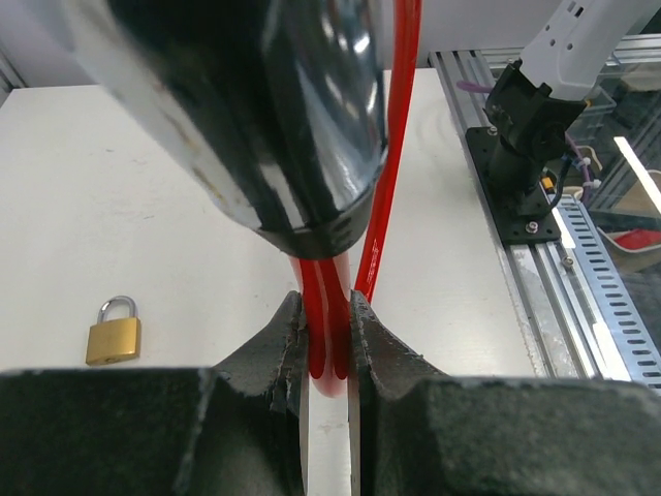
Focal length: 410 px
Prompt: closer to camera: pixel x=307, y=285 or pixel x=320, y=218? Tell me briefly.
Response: The closer one is pixel x=320, y=218.

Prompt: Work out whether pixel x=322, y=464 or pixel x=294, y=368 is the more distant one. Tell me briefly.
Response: Pixel x=322, y=464 is the farther one.

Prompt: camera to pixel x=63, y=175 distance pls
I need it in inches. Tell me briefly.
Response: Roughly 21.5 in from the viewpoint.

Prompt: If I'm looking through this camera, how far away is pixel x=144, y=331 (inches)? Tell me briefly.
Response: It's about 16.4 in away.

